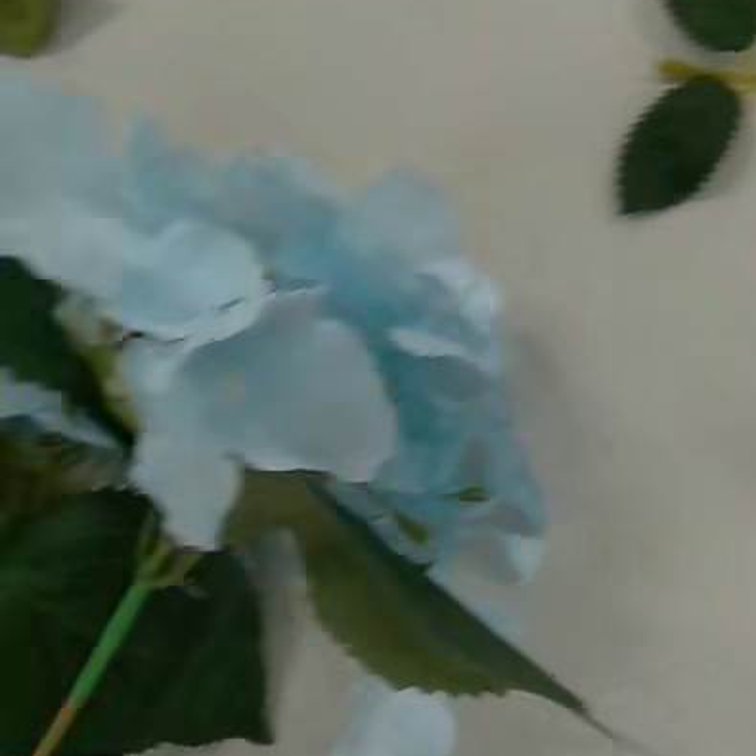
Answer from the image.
width of the dark green leaf near <678, 144>?
1: 1 inch
2: 2 inches
-> 1
distance camera the dark green leaf near <678, 144>
1: 9 inches
2: 16 inches
-> 1
